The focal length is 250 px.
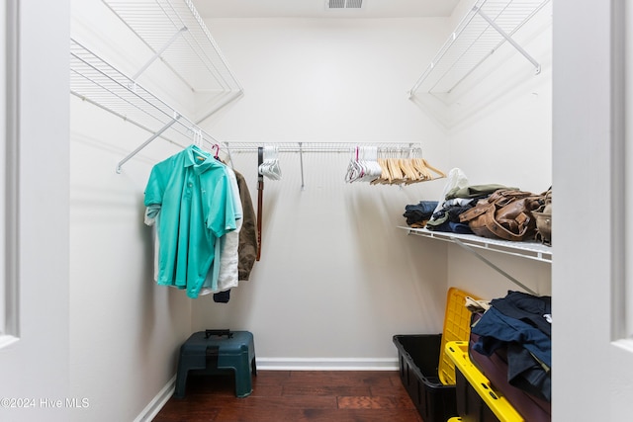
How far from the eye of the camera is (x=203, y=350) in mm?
1682

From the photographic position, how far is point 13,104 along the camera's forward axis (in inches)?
15.7

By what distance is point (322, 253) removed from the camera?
204cm

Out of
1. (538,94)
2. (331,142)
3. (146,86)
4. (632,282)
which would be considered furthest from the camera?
(331,142)

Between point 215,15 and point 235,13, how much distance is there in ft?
0.56

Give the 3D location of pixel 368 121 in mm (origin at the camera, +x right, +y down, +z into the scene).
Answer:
(426, -738, 2059)

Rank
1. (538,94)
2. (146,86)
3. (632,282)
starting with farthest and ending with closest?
(146,86)
(538,94)
(632,282)

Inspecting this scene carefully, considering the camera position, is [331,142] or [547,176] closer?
[547,176]

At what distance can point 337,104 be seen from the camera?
2.06 metres

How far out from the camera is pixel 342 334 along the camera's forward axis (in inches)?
79.2

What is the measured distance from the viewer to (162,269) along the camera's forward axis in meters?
1.36

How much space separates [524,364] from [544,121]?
108 cm

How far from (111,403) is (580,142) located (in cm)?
195

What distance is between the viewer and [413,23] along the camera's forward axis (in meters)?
2.03

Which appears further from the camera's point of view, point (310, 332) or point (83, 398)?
point (310, 332)

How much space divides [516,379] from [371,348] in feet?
4.49

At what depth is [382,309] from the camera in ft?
6.63

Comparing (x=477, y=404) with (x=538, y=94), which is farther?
(x=538, y=94)

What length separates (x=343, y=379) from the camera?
1.83 m

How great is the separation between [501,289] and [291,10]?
95.9 inches

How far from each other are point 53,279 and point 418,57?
2.47 metres

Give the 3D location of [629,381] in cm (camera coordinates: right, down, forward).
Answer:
(44, 24, 35)

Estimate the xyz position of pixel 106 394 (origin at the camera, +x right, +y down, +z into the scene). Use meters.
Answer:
(-0.99, 0.87, 1.18)
